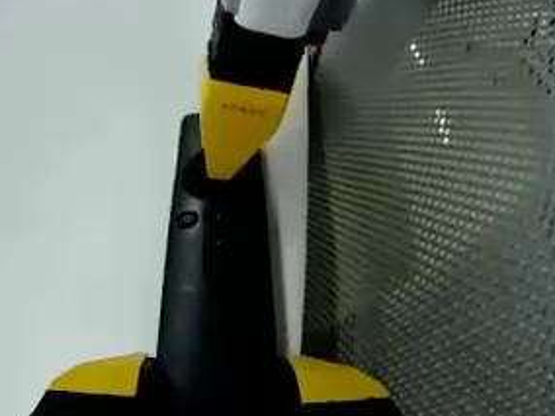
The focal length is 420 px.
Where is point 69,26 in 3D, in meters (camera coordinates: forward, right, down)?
(0.284, -0.170, -0.147)

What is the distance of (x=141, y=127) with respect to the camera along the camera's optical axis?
0.679 ft

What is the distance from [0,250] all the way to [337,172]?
0.519 ft

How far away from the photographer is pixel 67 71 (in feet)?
0.785

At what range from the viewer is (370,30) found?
19.4cm

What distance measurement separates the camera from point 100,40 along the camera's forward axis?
26.8 cm

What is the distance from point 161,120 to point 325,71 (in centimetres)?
9.7

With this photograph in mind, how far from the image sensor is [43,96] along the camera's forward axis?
0.220m

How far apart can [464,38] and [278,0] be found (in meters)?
0.088

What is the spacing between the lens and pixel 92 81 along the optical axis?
0.763 feet

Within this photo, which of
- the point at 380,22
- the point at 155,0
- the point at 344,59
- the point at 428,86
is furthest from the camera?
the point at 155,0

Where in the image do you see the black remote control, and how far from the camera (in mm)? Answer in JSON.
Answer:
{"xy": [212, 305], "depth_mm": 122}

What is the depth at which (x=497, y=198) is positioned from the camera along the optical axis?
11.9cm

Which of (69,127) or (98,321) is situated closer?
(98,321)

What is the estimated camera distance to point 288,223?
6.77 inches

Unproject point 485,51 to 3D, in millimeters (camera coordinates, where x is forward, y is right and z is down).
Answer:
(129, 78, -53)

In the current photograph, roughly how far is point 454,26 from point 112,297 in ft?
0.557

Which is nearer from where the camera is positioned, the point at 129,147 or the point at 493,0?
the point at 493,0
